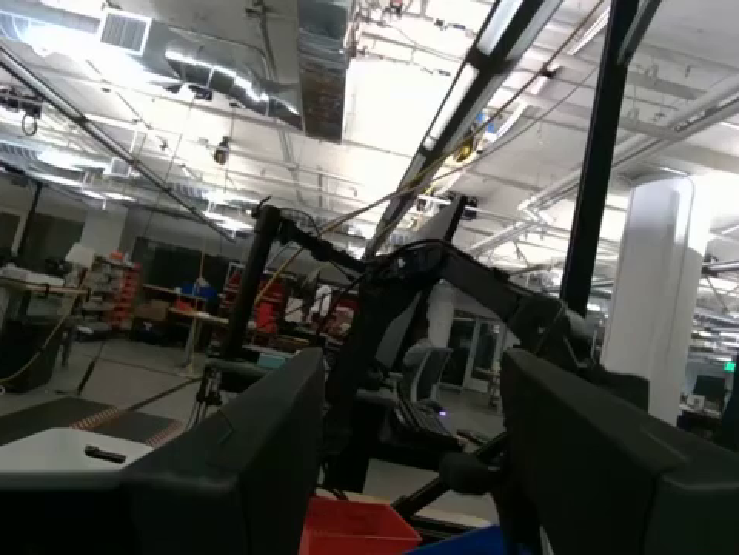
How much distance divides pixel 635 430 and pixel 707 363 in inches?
229.46

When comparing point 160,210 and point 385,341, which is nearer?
point 385,341

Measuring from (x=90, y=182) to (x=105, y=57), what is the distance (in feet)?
6.28

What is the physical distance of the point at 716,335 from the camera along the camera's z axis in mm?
4847

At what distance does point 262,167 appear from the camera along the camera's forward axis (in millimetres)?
5049

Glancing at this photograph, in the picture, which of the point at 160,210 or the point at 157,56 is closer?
the point at 157,56

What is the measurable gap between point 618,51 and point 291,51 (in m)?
2.73

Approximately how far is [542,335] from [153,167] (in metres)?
5.23

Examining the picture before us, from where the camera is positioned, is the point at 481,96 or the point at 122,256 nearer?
the point at 481,96

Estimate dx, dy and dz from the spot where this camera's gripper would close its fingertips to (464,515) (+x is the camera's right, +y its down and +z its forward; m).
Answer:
(0.128, 0.328, 0.615)

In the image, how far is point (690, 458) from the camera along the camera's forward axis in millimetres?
60

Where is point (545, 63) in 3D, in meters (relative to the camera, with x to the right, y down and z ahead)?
(0.981, -1.188, 2.774)

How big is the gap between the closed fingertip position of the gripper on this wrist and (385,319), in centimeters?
62.9

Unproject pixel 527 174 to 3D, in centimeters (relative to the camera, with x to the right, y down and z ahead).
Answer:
(131.3, -85.2, 415.7)

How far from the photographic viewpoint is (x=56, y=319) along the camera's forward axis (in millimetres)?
3715

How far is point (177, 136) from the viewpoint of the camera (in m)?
4.87

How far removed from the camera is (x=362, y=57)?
10.069 ft

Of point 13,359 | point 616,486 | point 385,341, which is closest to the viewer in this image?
point 616,486

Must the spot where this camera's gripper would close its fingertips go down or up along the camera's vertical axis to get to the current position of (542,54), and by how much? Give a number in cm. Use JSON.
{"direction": "up", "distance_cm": 124.6}

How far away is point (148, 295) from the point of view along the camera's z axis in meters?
4.87

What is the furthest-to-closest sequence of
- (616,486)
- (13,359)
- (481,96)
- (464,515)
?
1. (13,359)
2. (481,96)
3. (464,515)
4. (616,486)

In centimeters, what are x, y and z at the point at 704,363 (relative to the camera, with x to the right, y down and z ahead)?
(327.4, 83.6, 482.7)

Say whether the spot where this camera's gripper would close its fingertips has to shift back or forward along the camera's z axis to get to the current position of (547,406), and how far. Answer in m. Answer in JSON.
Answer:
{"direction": "back", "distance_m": 0.026}

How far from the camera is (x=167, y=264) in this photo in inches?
195.21

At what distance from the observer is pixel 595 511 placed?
0.07 metres

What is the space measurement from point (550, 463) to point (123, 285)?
533.2 cm

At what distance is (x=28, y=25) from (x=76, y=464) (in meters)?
3.62
